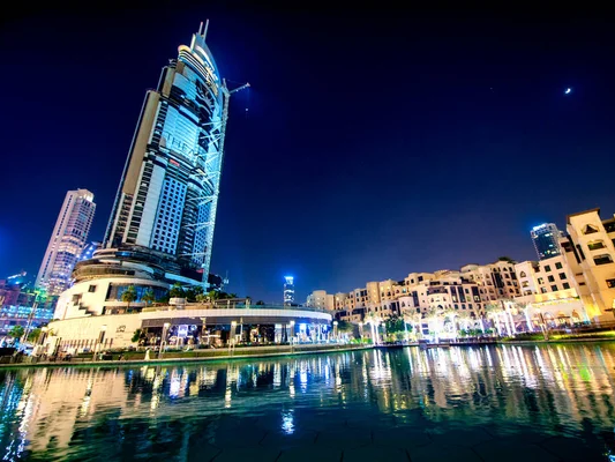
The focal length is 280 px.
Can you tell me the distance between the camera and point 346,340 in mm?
78077

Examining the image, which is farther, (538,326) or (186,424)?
(538,326)

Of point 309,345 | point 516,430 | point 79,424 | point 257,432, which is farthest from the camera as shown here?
point 309,345

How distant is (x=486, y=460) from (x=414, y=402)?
469 centimetres

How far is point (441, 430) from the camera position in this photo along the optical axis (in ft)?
19.7

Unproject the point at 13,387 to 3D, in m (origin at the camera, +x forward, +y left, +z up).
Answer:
(19.76, 19.26, -10.35)

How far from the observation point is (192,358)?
39524 millimetres

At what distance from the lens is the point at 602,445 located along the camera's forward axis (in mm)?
4529

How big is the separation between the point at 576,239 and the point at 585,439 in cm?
6981

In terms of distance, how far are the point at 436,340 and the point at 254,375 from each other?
60.6m

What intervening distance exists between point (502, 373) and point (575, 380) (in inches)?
136

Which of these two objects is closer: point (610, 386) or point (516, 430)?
point (516, 430)

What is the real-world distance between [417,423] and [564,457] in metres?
2.98

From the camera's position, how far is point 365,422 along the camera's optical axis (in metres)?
7.14

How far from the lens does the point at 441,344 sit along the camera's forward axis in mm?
58051

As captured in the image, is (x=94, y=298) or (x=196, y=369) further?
(x=94, y=298)

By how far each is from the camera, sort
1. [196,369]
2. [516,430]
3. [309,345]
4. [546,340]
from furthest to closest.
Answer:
[309,345]
[546,340]
[196,369]
[516,430]

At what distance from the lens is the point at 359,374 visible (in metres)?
17.4

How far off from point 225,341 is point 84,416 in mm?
59495

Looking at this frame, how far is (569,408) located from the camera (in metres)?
6.86

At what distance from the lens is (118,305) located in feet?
261

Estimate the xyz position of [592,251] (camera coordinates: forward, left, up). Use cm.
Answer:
(4864, -5209, -383)

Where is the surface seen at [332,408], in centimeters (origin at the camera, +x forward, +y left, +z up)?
(890, -83, -562)
